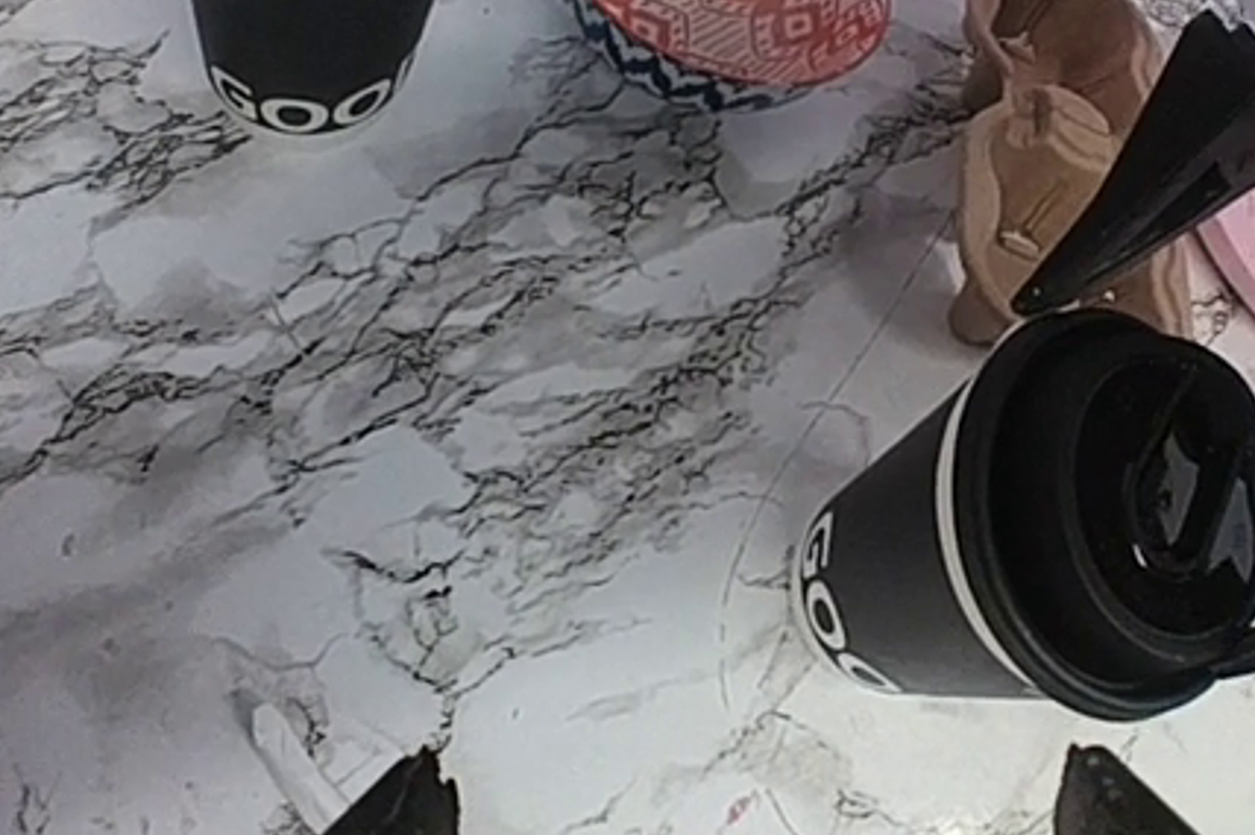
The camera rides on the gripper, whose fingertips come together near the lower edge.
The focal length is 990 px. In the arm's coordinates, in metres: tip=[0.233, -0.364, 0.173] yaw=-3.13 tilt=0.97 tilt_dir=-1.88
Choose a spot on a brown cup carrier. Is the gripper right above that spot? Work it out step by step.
Brown cup carrier: at (1068, 62)
Where the gripper would land: (493, 777)
Gap right in the picture ≈ 0.228 m
Gap up in the picture ≈ 0.295 m
Picture right, in the arm's axes = (cos(yaw), sin(yaw)) = (cos(-3.13), sin(-3.13)) = (-1.000, -0.012)
Picture up, in the arm's axes = (-sin(yaw), cos(yaw)) = (0.012, -1.000)
Move = gap right × picture right + gap up × picture up = 0.228 × (-1.000, -0.012) + 0.295 × (0.012, -1.000) = (-0.224, -0.298) m
Target = tip + move = (0.233, -0.364) + (-0.224, -0.298) = (0.009, -0.662) m
Length of the move = √((-0.224)² + (-0.298)²) = 0.373 m
Lined up (within 0.02 m)? 0.373 ≥ 0.02, so no
